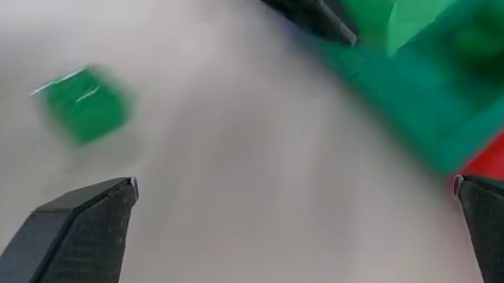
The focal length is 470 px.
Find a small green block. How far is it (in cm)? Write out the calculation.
Pixel: (83, 101)
Endpoints: (55, 119), (116, 88)
Size in the image = sqrt((116 - 55)^2 + (119 - 88)^2) = 68 px
Real size ≈ 3.2 cm
Distance = focal length * real size / size in the image = 470 * 3.2 / 68 = 22.1 cm
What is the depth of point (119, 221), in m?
0.092
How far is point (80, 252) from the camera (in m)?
0.072
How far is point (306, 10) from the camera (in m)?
0.152
